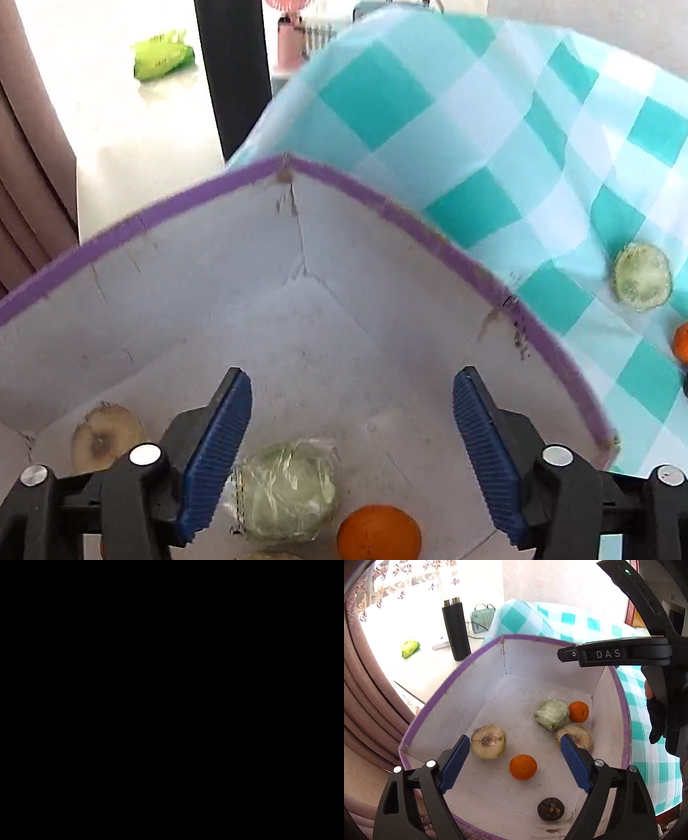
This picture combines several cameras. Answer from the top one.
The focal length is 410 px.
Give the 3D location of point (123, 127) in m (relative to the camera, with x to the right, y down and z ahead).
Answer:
(-0.349, -0.239, 0.537)

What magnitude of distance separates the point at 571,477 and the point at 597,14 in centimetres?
89.7

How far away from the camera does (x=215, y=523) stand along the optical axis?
0.705 ft

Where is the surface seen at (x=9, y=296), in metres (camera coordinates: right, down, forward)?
(-0.221, 0.012, 0.200)

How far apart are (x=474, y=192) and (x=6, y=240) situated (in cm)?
74.2

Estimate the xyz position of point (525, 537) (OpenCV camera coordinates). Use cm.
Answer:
(3.4, 4.9, 6.0)

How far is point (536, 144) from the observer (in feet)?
0.987

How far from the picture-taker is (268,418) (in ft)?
0.858

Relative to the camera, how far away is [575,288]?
1.047 ft

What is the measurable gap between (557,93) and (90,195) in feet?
1.778

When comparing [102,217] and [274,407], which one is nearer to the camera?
[274,407]

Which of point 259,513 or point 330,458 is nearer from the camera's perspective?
point 259,513

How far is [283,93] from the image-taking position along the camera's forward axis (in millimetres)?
263

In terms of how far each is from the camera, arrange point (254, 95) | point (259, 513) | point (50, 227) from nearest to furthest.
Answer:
1. point (259, 513)
2. point (254, 95)
3. point (50, 227)

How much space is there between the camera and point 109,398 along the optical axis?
0.271 metres

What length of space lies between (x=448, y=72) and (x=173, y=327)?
290mm

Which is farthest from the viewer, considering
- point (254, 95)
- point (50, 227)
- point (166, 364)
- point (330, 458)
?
point (50, 227)

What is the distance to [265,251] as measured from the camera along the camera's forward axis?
1.034 ft

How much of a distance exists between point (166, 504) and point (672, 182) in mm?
436

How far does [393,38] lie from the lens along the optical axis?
247 mm

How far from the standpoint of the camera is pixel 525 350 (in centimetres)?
16.9

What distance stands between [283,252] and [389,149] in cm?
11.7

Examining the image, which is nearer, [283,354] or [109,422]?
[109,422]
